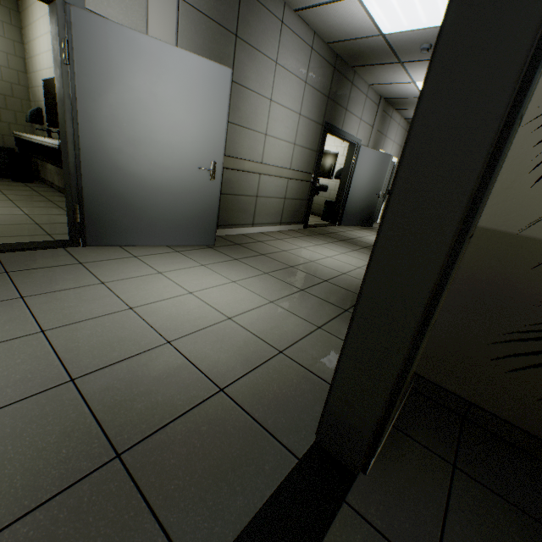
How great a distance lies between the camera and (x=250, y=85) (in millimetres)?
3832

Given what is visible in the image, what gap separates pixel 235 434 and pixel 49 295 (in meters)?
1.69

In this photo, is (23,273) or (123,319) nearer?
(123,319)

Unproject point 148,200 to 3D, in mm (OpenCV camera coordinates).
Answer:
(-1358, -785, 3008)

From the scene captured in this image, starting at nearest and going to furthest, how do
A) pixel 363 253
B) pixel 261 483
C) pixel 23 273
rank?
pixel 261 483, pixel 23 273, pixel 363 253

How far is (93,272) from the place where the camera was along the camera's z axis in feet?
7.84

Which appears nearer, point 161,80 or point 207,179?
point 161,80

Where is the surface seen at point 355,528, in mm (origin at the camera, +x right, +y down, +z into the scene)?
(288, 879, 927)

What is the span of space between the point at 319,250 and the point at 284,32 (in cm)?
325

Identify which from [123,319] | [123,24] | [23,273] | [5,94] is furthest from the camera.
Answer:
[5,94]

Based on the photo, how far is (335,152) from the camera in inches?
314

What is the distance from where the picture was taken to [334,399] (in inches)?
42.4

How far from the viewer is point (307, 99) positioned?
4836mm

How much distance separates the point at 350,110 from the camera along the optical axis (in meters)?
6.00

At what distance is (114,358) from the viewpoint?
1.47 meters

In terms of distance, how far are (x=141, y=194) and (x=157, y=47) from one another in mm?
1373

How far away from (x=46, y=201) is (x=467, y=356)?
5943 mm

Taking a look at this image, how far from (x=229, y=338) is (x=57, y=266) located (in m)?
1.77

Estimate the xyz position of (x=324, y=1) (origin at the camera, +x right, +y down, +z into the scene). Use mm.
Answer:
(713, -3577, 3594)

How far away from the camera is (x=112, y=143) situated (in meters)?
2.64

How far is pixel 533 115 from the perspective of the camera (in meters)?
1.16

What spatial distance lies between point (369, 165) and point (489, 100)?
7.23 m
